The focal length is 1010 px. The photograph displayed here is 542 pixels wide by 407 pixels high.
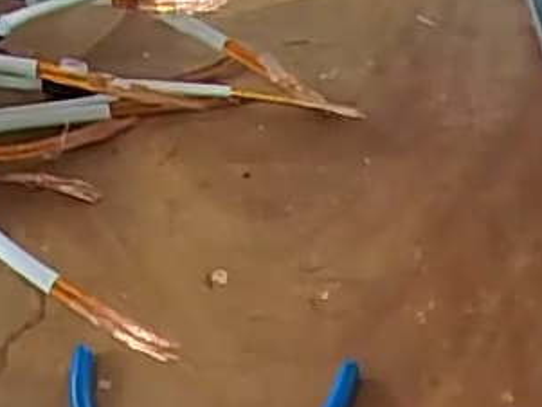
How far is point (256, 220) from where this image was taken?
0.53m

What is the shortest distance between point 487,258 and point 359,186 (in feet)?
0.27

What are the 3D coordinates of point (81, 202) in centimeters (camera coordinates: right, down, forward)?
(-10.3, 0.0, 54.5)

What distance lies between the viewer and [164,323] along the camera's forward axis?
0.48m

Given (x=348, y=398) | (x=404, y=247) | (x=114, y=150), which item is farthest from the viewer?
(x=114, y=150)

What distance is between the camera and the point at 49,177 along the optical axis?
21.72 inches

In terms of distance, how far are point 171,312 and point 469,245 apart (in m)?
0.15

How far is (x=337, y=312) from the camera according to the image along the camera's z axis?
1.571 ft

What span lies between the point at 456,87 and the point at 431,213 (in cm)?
10.9

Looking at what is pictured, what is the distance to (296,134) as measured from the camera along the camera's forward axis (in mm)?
576

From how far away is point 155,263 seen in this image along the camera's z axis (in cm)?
51.0

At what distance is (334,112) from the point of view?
1.914 ft

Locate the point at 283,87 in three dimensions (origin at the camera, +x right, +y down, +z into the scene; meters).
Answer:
(0.007, -0.068, 0.595)

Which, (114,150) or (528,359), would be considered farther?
(114,150)

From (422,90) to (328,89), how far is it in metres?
0.06

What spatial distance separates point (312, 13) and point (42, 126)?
202 millimetres

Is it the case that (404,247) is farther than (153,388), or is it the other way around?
(404,247)

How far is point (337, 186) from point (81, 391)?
0.18 m

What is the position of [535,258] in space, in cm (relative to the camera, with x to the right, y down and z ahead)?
(13.0, 2.7, 49.9)

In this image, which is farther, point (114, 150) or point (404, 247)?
point (114, 150)

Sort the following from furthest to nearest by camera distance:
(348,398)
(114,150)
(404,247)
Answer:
(114,150)
(404,247)
(348,398)

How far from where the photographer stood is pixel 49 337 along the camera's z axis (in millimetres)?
478

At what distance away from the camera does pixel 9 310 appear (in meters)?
0.49
